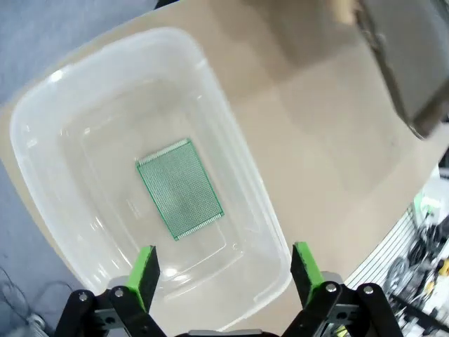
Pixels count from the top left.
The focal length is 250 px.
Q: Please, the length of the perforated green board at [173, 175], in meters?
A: Approx. 0.120 meters
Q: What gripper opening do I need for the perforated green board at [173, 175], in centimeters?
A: Approx. 8.0 centimeters
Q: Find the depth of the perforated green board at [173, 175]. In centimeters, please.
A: Approx. 33.1 centimeters
